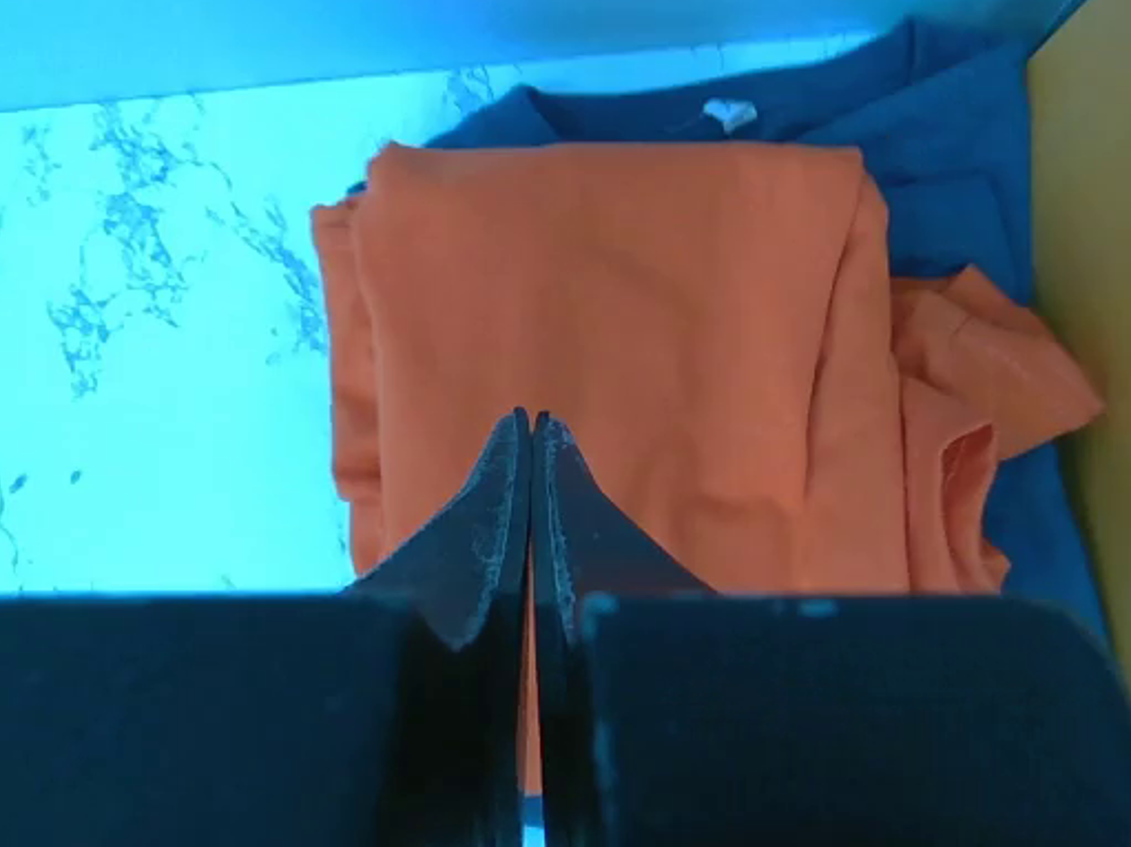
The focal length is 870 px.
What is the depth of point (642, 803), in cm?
3.0
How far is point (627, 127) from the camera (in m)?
0.356
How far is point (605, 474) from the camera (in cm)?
25.2
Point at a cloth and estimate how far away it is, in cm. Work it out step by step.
Position in the image: (797, 414)
Edges: (333, 368), (1076, 368)
Apparent span = 1076 - 333 = 743 px
True span ≈ 23.6 cm
Distance = focal length × true span / apparent span = 870 × 23.6 / 743 = 27.6 cm
